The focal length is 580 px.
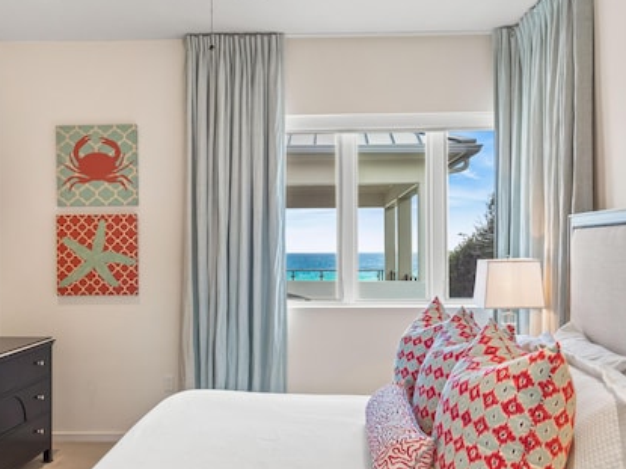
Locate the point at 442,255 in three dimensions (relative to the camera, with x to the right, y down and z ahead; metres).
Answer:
(0.92, 0.15, 4.15)

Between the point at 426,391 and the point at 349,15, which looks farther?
the point at 349,15

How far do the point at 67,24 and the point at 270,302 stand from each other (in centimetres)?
221

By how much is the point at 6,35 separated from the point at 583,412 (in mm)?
4113

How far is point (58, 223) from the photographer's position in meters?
4.00

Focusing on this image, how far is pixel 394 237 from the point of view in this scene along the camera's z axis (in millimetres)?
4205

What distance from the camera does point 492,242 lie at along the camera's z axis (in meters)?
4.12

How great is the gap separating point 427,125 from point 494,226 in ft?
2.76

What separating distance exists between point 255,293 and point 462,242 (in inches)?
60.1

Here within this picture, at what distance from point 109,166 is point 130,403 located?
1647 millimetres

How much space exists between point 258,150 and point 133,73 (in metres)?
1.04

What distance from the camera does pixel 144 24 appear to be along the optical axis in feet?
12.4

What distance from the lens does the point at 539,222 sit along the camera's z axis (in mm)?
3397

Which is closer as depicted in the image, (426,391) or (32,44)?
(426,391)

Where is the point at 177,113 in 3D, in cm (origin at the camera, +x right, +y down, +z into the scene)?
(-93, -82, 402)

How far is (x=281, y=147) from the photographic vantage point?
3.93 m

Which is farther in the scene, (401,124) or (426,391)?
(401,124)

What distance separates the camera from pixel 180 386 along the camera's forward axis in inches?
154

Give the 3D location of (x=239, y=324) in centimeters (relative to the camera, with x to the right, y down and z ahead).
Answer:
(-49, 60, 382)

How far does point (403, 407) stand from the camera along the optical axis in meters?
1.86

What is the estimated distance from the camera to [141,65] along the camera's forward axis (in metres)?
4.05
